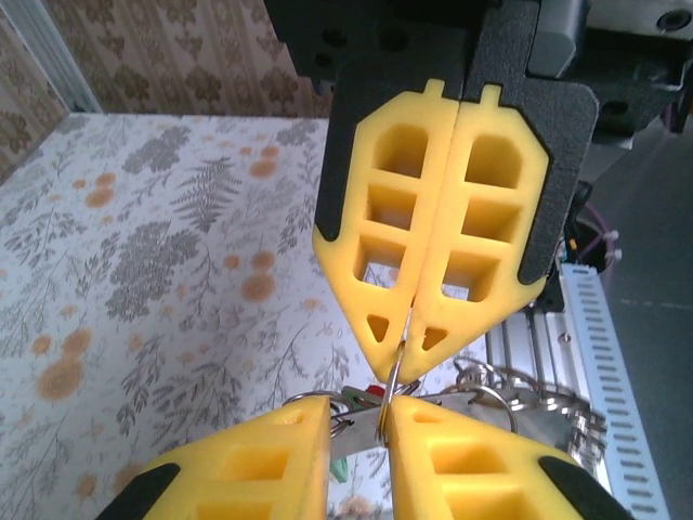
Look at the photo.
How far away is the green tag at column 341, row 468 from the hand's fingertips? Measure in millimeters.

~303 millimeters

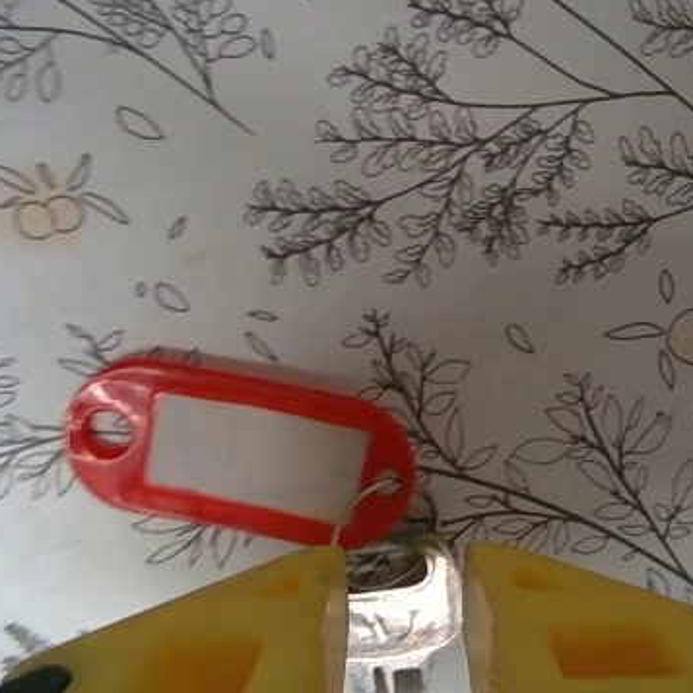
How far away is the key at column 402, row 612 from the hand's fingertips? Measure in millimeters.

~26 millimeters

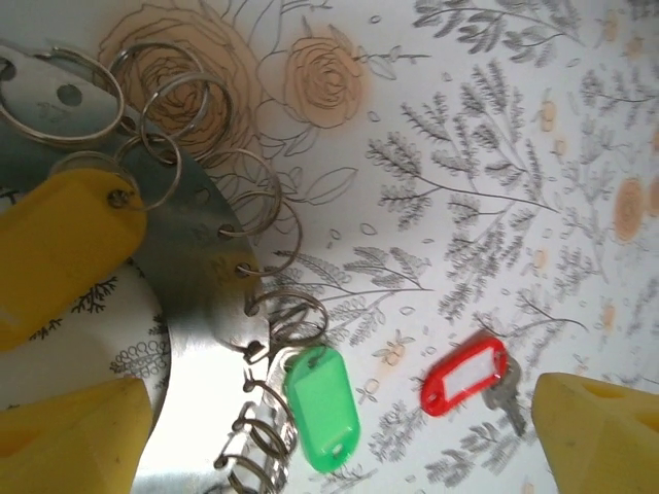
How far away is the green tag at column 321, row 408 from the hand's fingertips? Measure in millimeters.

~41 millimeters

